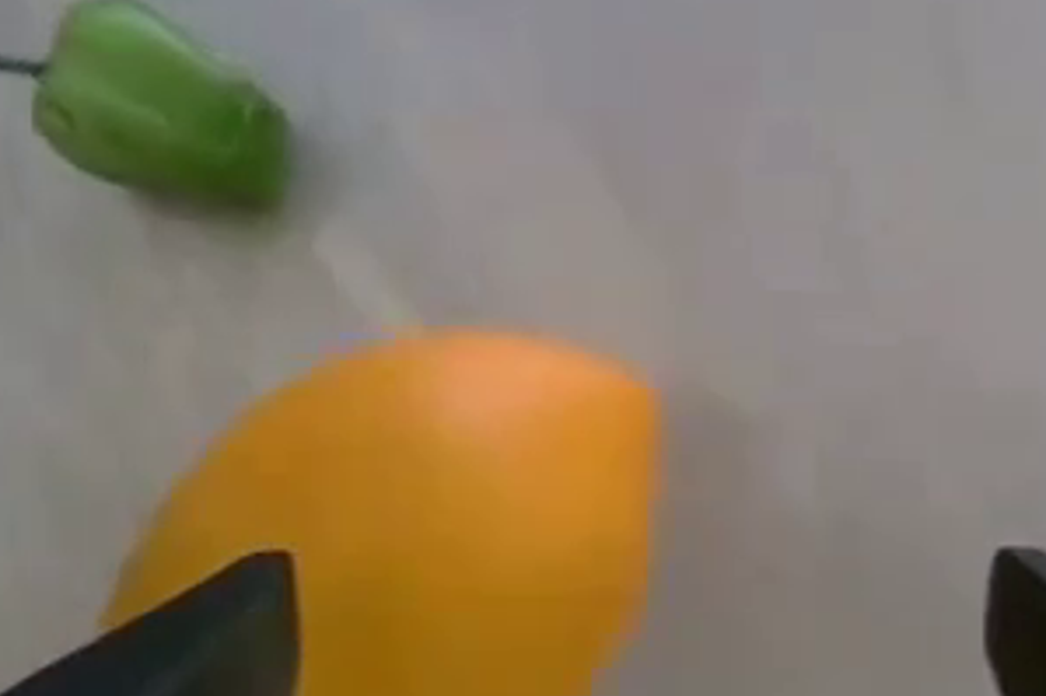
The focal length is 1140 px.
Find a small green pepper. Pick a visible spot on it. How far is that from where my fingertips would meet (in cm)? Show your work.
Where the fingertips would meet: at (667, 597), depth: about 10.9 cm
Small green pepper: at (152, 110), depth: about 16.3 cm
Ahead = object depth - fingertip depth = 16.3 - 10.9 = 5.4 cm
Right of the fingertips: about -6.9 cm
Down from the fingertips: about -6.1 cm
Total distance = sqrt(ahead^2 + right^2 + down^2) = sqrt(5.4^2 + (-6.9)^2 + (-6.1)^2) = 10.7 cm
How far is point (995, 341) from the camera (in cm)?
17.3
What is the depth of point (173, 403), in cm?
18.5
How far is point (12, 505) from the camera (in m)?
0.186
